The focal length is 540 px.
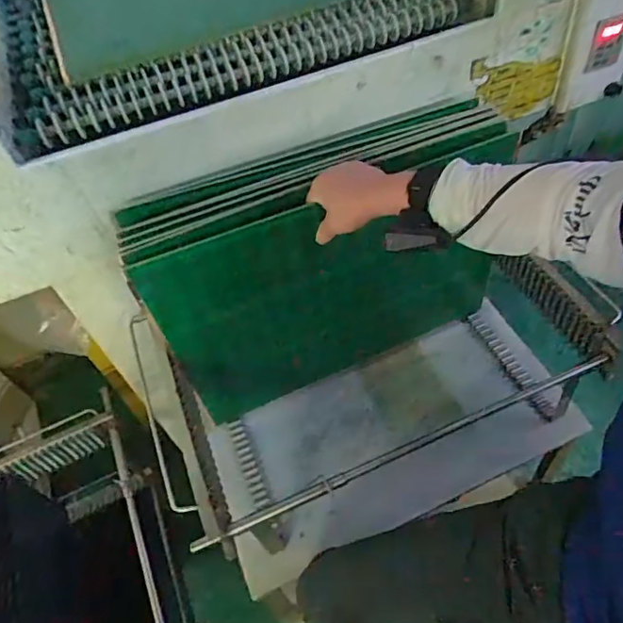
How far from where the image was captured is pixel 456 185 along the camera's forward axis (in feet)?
1.895

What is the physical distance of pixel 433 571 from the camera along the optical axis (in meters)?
0.640

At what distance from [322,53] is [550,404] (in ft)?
2.248

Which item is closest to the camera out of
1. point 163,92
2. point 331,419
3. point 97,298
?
point 163,92

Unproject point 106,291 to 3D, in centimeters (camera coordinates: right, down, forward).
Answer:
(-32.5, -3.2, 87.1)

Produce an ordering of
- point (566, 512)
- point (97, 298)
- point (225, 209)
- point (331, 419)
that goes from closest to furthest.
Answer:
1. point (566, 512)
2. point (225, 209)
3. point (97, 298)
4. point (331, 419)

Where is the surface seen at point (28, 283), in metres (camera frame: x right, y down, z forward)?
(-0.416, -0.042, 0.813)

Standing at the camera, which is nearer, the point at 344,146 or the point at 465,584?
the point at 465,584

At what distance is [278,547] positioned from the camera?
2.731ft

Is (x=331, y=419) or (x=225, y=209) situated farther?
(x=331, y=419)

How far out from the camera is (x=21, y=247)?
30.27 inches

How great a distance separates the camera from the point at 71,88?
80.4cm

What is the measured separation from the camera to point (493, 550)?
63.0 centimetres

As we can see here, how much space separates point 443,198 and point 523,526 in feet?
1.288

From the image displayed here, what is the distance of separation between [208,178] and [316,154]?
15.5cm

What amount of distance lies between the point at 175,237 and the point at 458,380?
1.893ft

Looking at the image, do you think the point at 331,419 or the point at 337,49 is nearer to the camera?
the point at 337,49

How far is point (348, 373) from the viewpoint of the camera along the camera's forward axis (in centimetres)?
100.2

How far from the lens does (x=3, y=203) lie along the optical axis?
715 mm

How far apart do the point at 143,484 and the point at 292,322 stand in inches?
22.74

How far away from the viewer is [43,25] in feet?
3.242

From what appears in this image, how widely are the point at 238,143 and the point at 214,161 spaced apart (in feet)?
0.144

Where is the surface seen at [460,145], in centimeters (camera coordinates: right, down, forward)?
(21.1, -23.5, 75.2)
